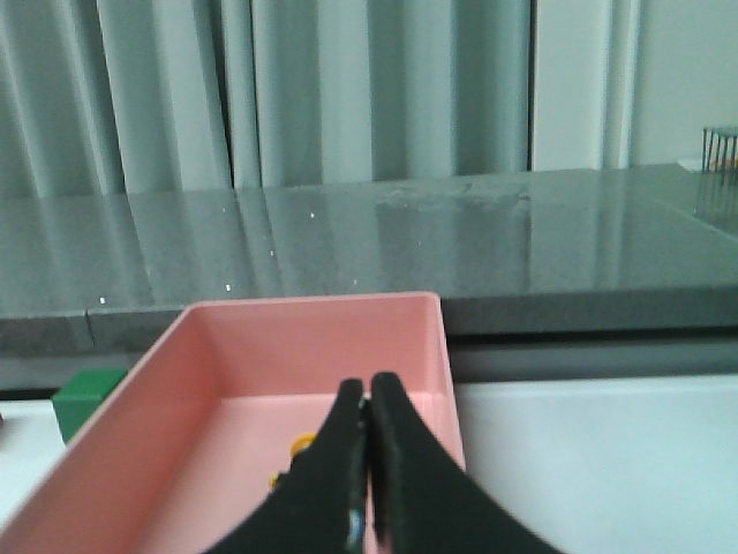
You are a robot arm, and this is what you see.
Camera-to-surface at column 491, row 88 range? Answer in a sentence. -> The camera sees the surface at column 491, row 88 at a depth of 112.1 cm.
Camera-to-surface at column 609, row 395 range? Answer in a sentence. -> The camera sees the surface at column 609, row 395 at a depth of 54.4 cm.
Camera-to-surface at column 415, row 522 range? Answer in a sentence. -> The camera sees the surface at column 415, row 522 at a depth of 6.7 cm.
